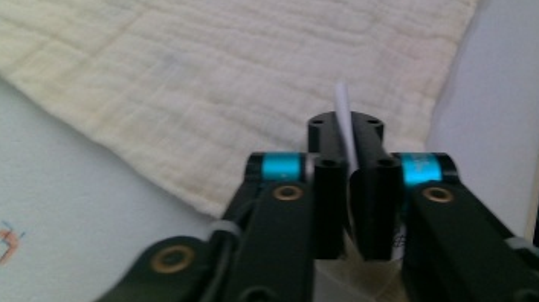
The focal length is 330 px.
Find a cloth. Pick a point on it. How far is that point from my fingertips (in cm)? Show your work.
Where the fingertips would meet: at (338, 147), depth ≈ 11.4 cm
Cloth: at (182, 44), depth ≈ 14.9 cm
Forward = object depth - fingertip depth = 14.9 - 11.4 = 3.5 cm
Right of the fingertips ≈ -6.7 cm
Down from the fingertips ≈ -4.4 cm
Total distance = √(forward² + right² + down²) = √(3.5² + (-6.7)² + (-4.4)²) = 8.7 cm
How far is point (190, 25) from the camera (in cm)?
15.5
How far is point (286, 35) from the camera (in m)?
0.153
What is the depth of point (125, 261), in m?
0.103
